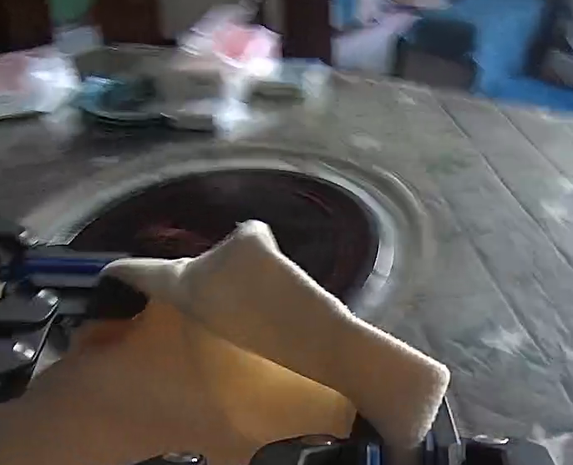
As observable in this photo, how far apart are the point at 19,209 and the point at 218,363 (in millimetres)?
388

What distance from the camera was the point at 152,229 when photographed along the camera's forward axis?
17.31 inches

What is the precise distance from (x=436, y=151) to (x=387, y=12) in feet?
12.016

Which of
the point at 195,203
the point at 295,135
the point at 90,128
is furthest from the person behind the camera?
the point at 90,128

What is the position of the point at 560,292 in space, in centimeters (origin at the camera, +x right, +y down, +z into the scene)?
(15.5, 3.4, 32.6)

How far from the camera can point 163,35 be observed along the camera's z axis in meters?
2.819

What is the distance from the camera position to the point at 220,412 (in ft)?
0.512

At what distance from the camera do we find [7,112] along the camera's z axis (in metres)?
0.684

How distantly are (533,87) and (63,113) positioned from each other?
4.027ft

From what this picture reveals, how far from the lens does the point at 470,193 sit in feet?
1.420

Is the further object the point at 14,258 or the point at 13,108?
the point at 13,108

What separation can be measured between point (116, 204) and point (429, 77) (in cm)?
111.6

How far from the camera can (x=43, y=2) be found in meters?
3.826

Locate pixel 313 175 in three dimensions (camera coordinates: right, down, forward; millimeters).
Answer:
(21, -44, 486)

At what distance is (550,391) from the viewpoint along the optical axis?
0.865 feet

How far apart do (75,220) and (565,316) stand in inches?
14.01

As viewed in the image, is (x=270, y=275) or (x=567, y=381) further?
(x=567, y=381)

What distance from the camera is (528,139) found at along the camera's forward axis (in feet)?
1.651

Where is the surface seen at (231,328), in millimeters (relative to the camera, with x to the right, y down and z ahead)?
(-15, 26, 170)

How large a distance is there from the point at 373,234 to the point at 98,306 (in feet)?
0.713

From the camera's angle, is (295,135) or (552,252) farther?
(295,135)

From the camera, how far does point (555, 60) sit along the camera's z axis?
156.4cm

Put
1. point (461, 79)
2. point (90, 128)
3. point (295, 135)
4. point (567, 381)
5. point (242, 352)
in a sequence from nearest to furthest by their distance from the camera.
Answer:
point (242, 352)
point (567, 381)
point (295, 135)
point (90, 128)
point (461, 79)
